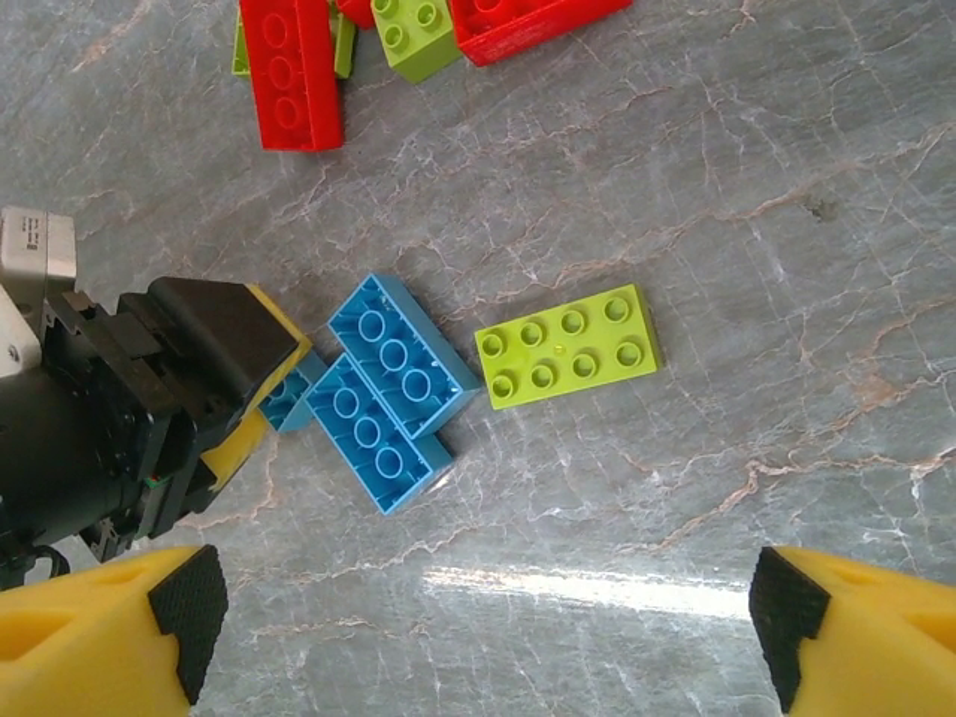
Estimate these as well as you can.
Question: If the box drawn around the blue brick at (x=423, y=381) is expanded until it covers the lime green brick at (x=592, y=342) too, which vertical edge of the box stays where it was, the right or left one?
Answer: Left

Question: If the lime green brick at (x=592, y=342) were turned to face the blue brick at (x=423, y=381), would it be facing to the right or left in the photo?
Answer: Left

